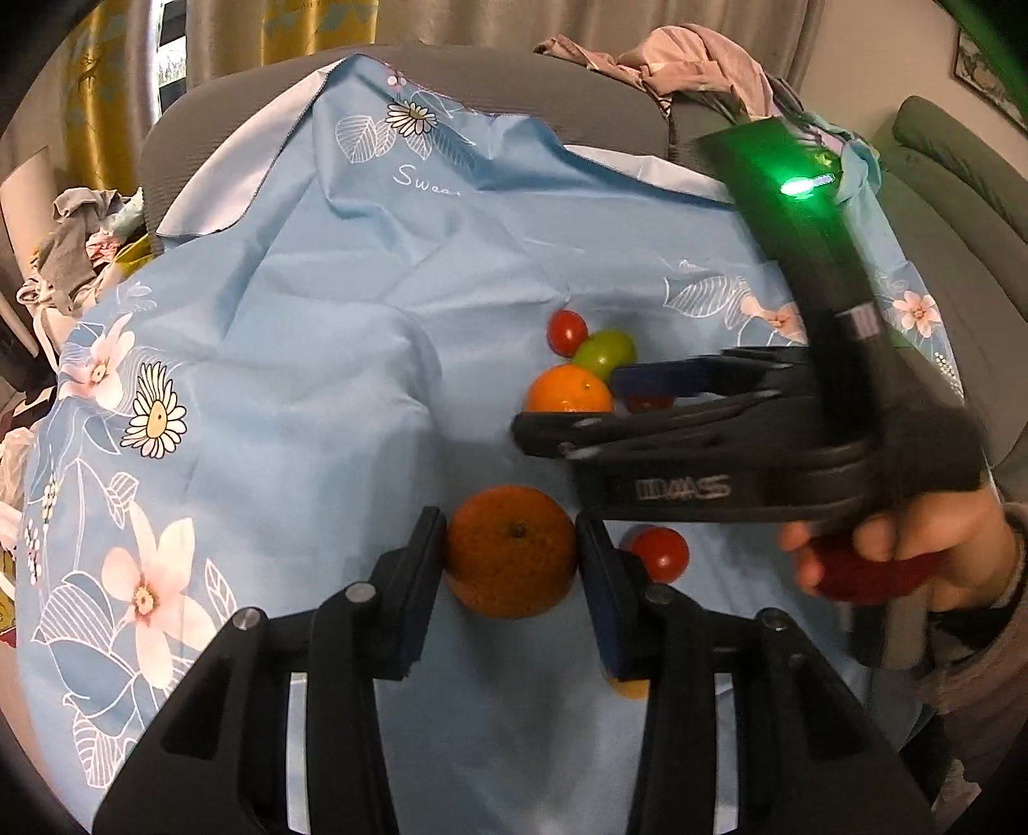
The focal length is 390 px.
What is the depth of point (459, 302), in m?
0.23
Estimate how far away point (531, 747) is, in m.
0.11
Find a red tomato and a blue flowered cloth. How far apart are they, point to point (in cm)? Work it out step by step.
Red tomato: at (565, 331), depth ≈ 23.9 cm
Blue flowered cloth: at (319, 369), depth ≈ 18.4 cm
Gap across the image ≈ 13.5 cm
Depth gap = 23.9 − 18.4 = 5.5 cm
Distance = √(gap across the image² + depth gap²) = √(13.5² + 5.5²) = 14.6 cm
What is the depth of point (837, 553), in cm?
10.0
